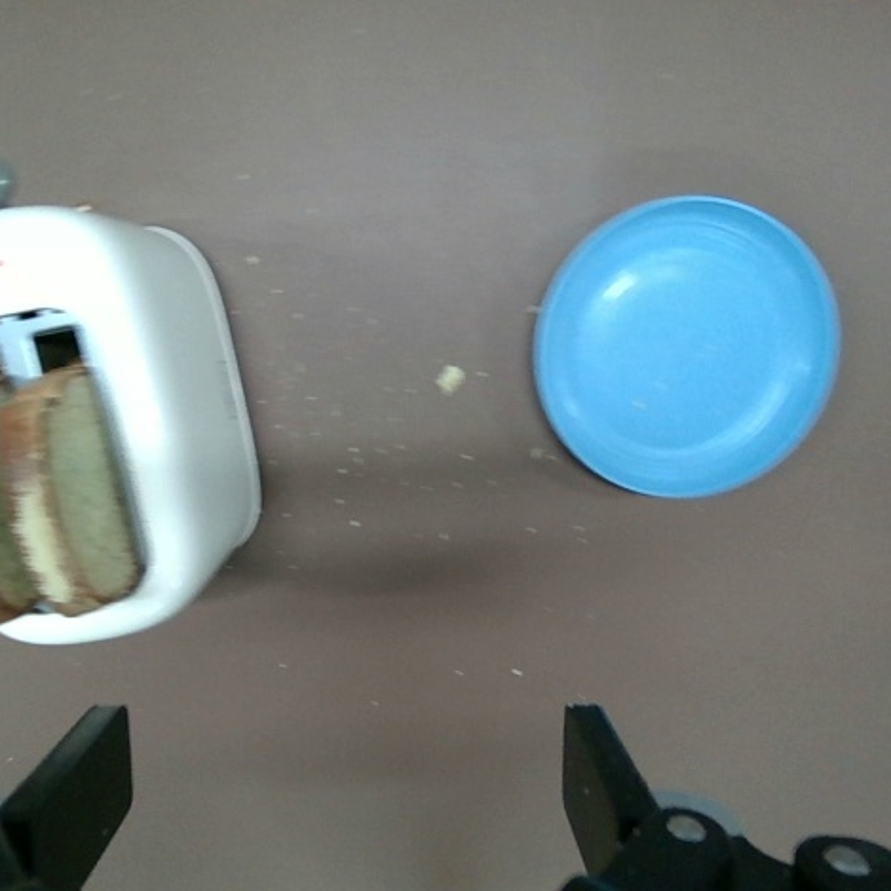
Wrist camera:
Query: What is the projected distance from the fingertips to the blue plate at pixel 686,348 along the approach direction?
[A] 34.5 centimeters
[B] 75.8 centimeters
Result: [A] 34.5 centimeters
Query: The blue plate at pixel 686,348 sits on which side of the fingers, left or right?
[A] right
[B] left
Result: [A] right
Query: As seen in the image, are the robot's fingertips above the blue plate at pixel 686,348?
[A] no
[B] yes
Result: [A] no
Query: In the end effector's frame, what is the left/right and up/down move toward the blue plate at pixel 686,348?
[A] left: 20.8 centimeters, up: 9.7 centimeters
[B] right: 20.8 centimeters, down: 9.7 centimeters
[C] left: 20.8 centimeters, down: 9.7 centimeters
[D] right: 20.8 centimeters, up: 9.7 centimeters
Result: [D] right: 20.8 centimeters, up: 9.7 centimeters
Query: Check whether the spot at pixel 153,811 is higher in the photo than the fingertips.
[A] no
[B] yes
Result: [A] no
